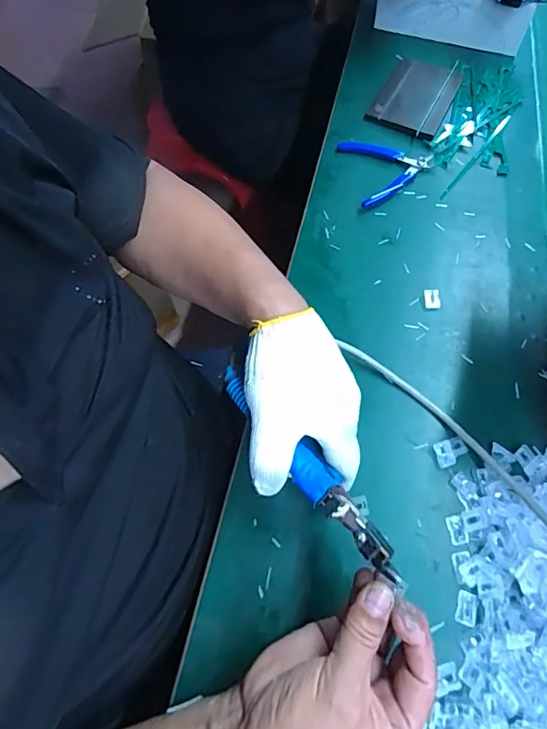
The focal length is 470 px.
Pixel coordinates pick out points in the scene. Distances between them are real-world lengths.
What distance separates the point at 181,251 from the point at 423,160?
347 millimetres

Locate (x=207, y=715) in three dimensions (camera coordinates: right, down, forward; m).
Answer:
(-0.037, 0.212, 0.357)

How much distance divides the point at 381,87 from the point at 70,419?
57.8cm

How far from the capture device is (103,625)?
35.4cm

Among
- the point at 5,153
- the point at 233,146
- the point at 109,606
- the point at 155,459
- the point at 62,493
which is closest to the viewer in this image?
the point at 5,153

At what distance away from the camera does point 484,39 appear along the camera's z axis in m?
0.598

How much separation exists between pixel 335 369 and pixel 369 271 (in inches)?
7.14

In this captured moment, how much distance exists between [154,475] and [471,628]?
0.895 feet

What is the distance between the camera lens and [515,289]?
486mm

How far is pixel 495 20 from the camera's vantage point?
0.568m

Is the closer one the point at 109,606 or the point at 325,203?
the point at 109,606

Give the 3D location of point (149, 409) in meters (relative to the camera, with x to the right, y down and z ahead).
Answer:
(-0.093, 0.028, 0.386)

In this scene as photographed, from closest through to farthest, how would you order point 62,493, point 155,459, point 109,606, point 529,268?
point 62,493 < point 109,606 < point 155,459 < point 529,268

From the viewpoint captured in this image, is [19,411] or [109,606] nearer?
[19,411]

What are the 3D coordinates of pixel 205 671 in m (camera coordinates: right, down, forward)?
(-0.044, 0.212, 0.402)

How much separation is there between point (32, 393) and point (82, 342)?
0.136 feet

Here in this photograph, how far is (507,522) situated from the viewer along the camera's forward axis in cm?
40.5

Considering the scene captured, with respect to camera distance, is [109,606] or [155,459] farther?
[155,459]

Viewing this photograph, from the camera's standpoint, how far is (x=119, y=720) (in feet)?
1.273

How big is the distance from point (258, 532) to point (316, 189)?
378mm

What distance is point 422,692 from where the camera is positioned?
32.6 centimetres

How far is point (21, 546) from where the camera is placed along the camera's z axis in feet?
0.927

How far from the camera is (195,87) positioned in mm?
747
